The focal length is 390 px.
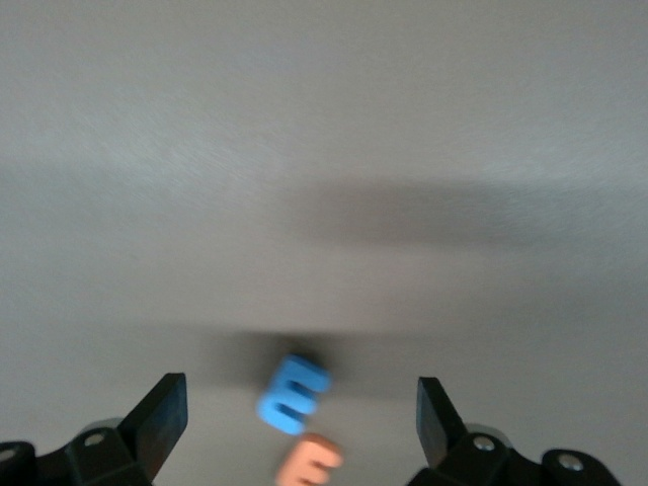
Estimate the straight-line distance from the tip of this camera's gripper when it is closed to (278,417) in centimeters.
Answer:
4.4

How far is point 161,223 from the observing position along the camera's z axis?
19.2 centimetres

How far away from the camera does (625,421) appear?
0.206m

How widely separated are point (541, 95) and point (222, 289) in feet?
0.587

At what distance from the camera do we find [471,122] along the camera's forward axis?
18.4 centimetres

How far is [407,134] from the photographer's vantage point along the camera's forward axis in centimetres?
18.5

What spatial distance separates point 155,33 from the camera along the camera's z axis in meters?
0.179

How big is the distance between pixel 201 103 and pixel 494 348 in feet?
0.618

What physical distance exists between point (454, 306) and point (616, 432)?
0.373 feet

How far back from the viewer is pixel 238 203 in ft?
0.624

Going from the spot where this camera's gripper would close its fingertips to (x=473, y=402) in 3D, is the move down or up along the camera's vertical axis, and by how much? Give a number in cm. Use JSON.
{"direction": "down", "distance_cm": 1.9}

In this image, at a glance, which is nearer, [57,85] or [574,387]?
[57,85]

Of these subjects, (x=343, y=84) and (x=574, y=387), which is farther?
(x=574, y=387)

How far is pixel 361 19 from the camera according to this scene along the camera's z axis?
17.8 centimetres

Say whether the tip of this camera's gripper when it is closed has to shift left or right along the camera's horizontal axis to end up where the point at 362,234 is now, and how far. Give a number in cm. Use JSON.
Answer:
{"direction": "right", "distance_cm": 2.8}

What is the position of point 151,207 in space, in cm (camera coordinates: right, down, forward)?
(-8.6, -2.0, 19.1)

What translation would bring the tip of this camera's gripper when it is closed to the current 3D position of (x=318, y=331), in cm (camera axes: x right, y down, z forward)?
(0.6, -1.9, 3.5)

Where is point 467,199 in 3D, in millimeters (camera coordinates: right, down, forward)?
(68, -23, 189)

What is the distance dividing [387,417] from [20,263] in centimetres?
20.3

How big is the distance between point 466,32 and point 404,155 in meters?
0.062

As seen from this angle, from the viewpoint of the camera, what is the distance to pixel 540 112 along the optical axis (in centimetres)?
18.3

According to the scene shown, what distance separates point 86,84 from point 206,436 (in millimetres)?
186

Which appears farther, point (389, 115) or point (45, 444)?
point (45, 444)

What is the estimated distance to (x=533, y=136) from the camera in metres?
0.185

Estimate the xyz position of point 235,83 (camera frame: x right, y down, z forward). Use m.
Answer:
(-0.043, -0.076, 0.182)
